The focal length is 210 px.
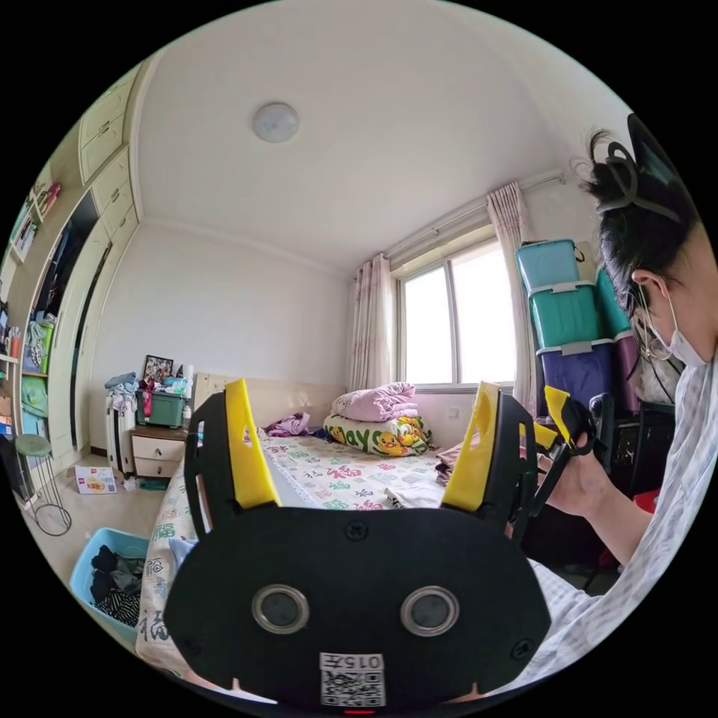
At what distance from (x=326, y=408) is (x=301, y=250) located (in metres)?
2.38

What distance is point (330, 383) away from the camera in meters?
3.09

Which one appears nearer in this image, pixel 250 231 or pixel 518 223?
pixel 518 223

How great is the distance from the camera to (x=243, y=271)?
8.077 feet

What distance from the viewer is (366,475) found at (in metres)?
1.22

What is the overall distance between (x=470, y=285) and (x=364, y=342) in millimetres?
1524

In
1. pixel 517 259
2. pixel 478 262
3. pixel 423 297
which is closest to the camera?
pixel 517 259

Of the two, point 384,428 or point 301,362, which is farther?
point 301,362

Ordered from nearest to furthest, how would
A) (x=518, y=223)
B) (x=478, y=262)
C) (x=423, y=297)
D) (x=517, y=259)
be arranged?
(x=517, y=259) → (x=518, y=223) → (x=478, y=262) → (x=423, y=297)

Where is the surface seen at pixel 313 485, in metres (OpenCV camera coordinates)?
(-0.267, 0.664, 1.026)

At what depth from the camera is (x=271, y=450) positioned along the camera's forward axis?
64.23 inches

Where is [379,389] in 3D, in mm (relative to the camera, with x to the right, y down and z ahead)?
(152, 205, 1753)

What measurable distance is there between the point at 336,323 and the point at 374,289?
0.84 meters

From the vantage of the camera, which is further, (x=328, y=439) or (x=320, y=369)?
(x=320, y=369)

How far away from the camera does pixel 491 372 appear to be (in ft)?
5.88

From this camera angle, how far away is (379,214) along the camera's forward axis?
83.74 inches

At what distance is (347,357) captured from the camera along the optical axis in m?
3.23

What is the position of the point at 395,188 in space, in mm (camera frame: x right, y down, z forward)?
(357, -1858, 1737)

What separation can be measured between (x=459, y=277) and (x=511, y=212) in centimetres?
97.5

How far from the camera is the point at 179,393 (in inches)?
63.72

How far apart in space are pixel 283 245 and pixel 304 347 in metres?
1.57

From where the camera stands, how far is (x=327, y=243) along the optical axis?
8.799 ft

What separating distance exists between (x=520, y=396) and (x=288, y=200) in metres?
2.97
